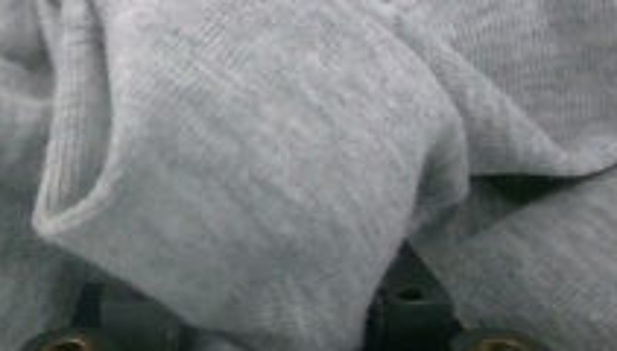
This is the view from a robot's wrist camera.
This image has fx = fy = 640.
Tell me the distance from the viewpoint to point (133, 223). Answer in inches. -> 3.0
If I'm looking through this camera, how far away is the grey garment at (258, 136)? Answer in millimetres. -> 80
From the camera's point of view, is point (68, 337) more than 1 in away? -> Yes.
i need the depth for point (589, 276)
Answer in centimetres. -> 10.1
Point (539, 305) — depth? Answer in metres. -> 0.101
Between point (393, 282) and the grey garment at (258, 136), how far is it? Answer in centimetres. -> 2.6
